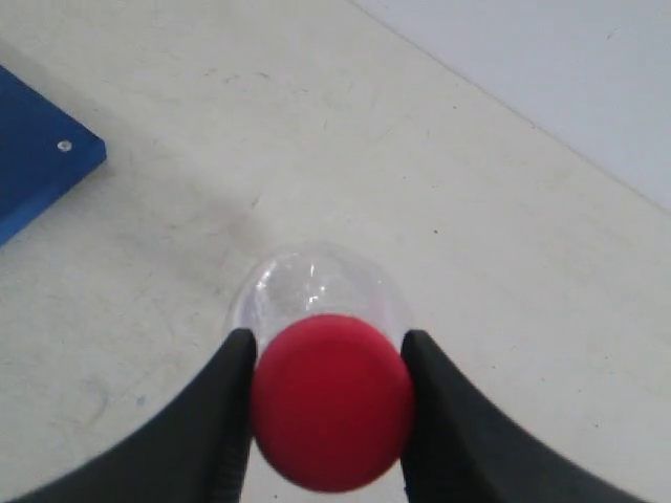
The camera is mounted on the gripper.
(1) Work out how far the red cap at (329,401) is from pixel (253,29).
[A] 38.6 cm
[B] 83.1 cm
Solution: A
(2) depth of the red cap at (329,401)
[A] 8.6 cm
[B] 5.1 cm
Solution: A
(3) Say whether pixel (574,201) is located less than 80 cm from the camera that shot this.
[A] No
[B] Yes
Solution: B
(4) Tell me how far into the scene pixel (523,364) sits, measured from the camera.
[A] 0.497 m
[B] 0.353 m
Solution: B
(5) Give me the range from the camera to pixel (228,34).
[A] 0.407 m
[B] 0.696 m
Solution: A
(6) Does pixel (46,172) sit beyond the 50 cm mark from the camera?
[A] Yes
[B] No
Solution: B
